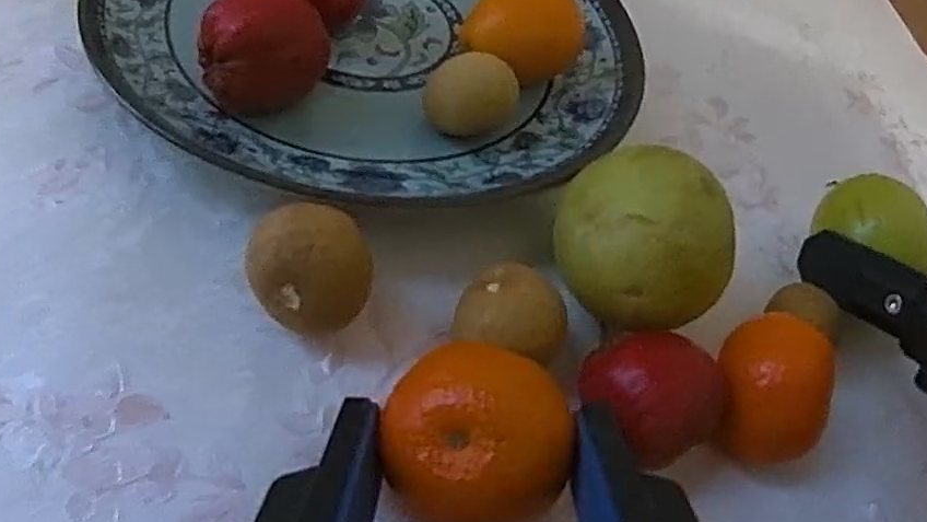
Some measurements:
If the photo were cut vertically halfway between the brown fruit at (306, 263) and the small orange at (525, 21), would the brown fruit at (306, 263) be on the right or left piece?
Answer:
left
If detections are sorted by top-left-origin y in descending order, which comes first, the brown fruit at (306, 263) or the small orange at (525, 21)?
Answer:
the brown fruit
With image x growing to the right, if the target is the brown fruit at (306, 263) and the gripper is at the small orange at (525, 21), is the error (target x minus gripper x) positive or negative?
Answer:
negative
